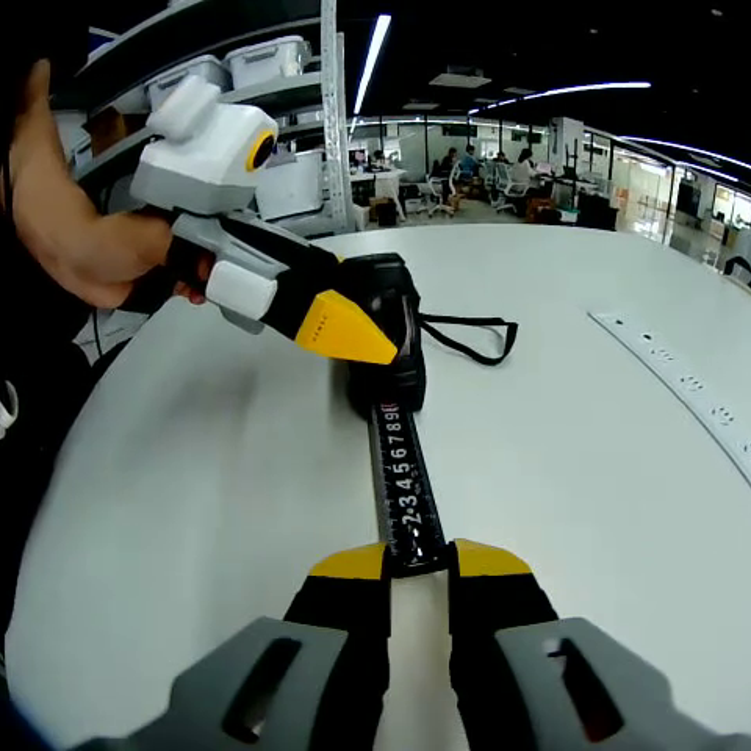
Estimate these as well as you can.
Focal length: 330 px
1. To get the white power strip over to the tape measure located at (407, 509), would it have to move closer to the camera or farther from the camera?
Closer.
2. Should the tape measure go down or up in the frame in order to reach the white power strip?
Up.
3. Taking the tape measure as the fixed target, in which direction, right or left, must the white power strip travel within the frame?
Left.
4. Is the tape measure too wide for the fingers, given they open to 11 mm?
Yes.
